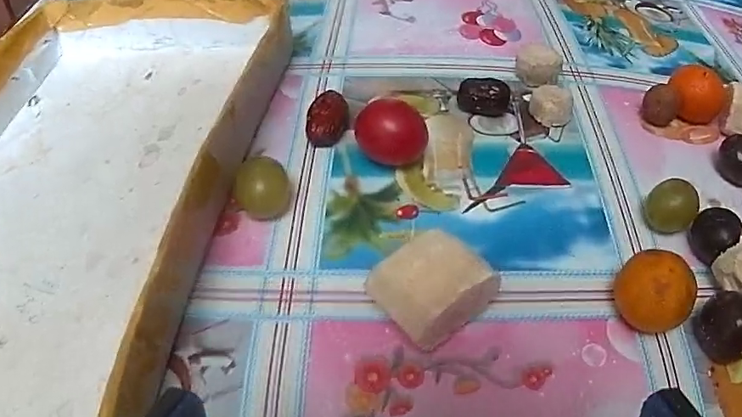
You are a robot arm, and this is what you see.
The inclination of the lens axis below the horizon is 49 deg.
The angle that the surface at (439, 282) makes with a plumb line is 78 deg.
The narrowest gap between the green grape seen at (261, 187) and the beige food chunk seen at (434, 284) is 6.0 cm.
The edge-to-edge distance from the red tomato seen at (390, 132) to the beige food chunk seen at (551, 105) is 6.0 cm.
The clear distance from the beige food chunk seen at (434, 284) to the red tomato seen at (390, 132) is 6.1 cm.
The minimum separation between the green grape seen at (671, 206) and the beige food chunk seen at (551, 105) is 6.2 cm.
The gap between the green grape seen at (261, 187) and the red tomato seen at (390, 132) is 3.5 cm.
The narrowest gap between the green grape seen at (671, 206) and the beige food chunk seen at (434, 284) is 8.7 cm.
